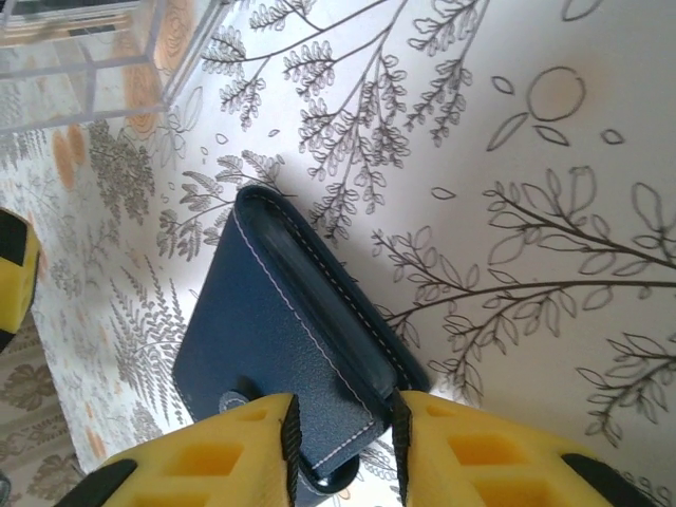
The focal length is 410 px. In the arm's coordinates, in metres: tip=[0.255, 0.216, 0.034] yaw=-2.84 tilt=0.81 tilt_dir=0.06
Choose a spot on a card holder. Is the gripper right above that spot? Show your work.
Card holder: pixel (282, 322)
Going straight down, the gripper lands at: (360, 401)
Gap right in the picture ~ -0.025 m
Gap up in the picture ~ 0.013 m
Picture right, in the arm's axes = (cos(yaw), sin(yaw)) = (cos(-2.84), sin(-2.84)) = (-0.955, -0.297)
Picture up, in the arm's axes = (-sin(yaw), cos(yaw)) = (0.297, -0.955)
Move = gap right * picture right + gap up * picture up = -0.025 * (-0.955, -0.297) + 0.013 * (0.297, -0.955) = (0.028, -0.005) m
Target = tip + move = (0.255, 0.216) + (0.028, -0.005) = (0.283, 0.211) m
Length of the move = sqrt(0.028**2 + (-0.005)**2) = 0.028 m
Lined up (within 0.02 m)? 0.028 >= 0.02, so no
